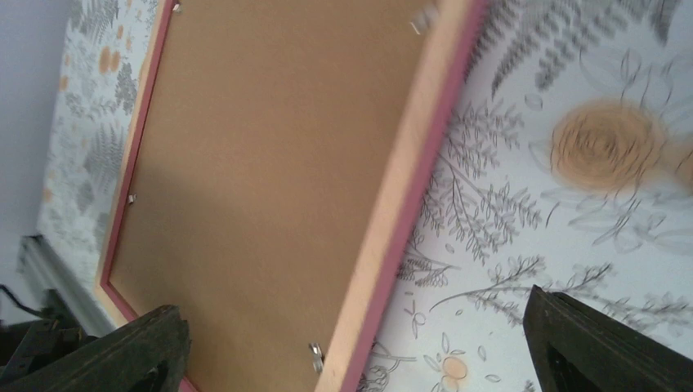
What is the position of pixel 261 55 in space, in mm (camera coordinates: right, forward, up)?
(-69, 278, 114)

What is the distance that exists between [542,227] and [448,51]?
0.097 meters

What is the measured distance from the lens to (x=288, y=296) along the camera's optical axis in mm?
246

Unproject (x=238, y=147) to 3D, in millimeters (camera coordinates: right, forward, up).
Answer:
(-91, 289, 43)

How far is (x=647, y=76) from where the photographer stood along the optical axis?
0.145m

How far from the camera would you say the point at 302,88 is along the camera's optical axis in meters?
0.249

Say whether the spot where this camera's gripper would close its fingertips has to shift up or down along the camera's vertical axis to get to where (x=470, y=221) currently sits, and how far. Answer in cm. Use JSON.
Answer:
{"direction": "up", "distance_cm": 2.2}

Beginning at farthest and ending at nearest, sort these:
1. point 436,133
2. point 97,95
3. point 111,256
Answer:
point 97,95, point 111,256, point 436,133

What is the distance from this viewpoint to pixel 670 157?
5.47 inches

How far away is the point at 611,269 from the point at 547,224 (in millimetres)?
30

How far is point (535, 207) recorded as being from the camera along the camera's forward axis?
16.7 cm

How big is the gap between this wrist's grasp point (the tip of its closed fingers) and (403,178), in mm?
104

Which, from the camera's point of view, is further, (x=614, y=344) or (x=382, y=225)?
(x=382, y=225)

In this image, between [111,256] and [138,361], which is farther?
[111,256]

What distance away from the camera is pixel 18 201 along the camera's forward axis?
0.672m

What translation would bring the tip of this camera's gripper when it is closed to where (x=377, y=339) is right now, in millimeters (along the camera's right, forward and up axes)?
(16, 119, -52)

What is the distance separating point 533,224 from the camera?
0.548ft

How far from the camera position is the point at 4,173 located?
0.645 metres

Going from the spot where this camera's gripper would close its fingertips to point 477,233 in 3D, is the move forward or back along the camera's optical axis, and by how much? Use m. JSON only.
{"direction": "forward", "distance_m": 0.087}

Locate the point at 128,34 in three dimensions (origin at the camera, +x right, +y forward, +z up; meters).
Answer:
(-0.287, 0.455, 0.216)

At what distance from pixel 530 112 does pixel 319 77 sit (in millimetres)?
135

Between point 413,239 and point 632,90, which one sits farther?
point 413,239

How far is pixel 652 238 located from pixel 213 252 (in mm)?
291

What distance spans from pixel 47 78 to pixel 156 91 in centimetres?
44.6

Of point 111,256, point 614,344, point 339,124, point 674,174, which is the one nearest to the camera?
point 614,344

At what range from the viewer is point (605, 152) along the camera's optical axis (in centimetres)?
15.2

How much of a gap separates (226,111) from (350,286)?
0.619ft
